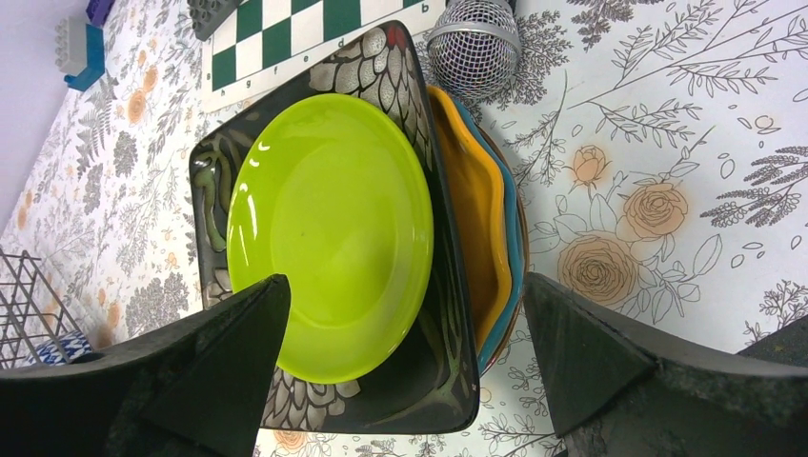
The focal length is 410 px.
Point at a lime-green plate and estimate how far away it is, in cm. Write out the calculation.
Position in the image: (329, 221)
Edge pixels: (330, 93), (330, 383)
Size in pixels = 383 - 93 = 290 px
Actual size ≈ 14.4 cm
Distance from the camera = focal length * actual size / size in pixels = 410 * 14.4 / 290 = 20.4 cm
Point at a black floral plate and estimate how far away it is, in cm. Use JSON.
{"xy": [416, 397], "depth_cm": 18.7}
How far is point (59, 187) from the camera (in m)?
0.597
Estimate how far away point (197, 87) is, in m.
0.420
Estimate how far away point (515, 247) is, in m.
0.188
